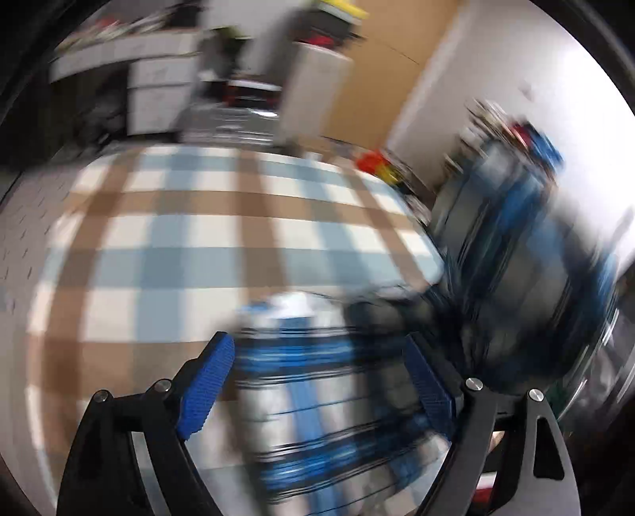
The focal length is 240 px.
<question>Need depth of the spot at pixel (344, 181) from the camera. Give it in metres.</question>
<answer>0.586</answer>
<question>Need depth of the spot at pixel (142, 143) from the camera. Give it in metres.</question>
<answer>1.005</answer>
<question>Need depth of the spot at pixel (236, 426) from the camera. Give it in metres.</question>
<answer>0.183</answer>
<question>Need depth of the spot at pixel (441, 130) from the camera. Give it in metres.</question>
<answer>1.525</answer>
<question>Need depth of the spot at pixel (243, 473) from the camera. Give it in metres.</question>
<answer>0.154</answer>
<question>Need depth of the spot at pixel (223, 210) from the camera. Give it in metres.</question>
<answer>0.370</answer>
